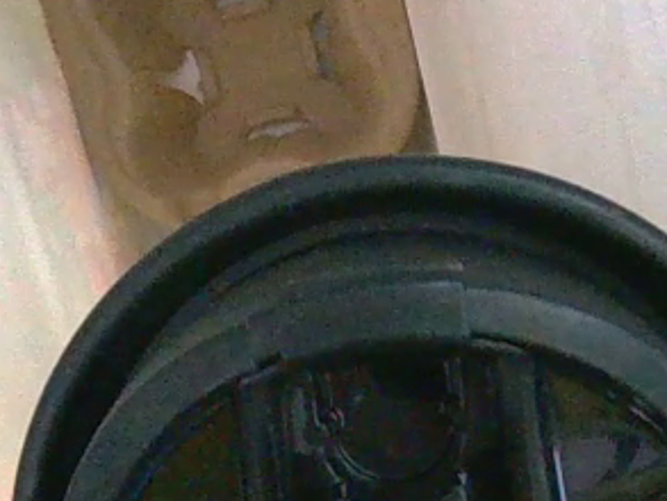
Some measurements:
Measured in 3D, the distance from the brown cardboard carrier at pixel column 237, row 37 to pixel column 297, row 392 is 0.269 m.
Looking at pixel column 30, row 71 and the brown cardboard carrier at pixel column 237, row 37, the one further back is the brown cardboard carrier at pixel column 237, row 37.
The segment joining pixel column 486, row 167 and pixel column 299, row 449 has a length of 0.033 m.
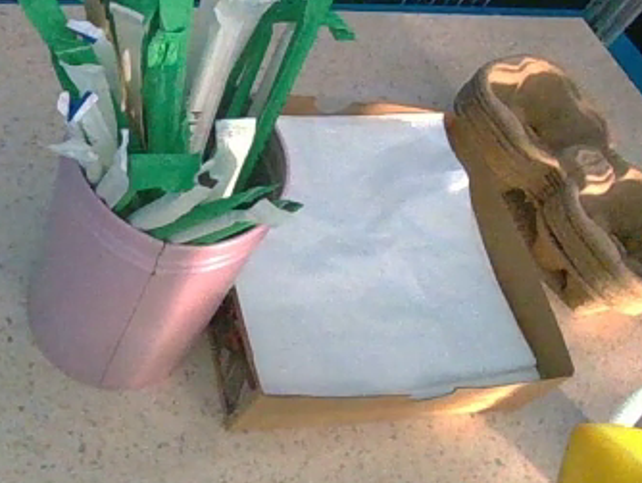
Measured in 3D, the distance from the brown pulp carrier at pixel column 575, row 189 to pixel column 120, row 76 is 0.390 m.
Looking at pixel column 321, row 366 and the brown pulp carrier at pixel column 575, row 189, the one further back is the brown pulp carrier at pixel column 575, row 189.
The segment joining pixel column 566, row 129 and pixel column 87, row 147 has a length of 0.461 m.
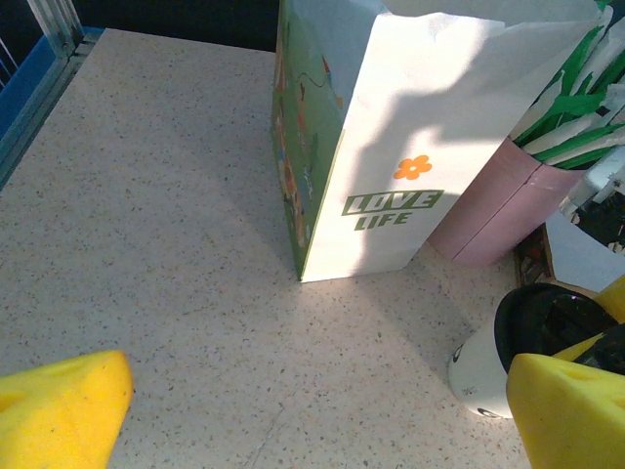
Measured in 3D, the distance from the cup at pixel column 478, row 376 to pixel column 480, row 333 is 0.031 m.
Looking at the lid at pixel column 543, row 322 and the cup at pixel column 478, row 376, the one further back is the cup.
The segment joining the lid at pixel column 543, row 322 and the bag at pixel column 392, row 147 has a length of 0.143 m.
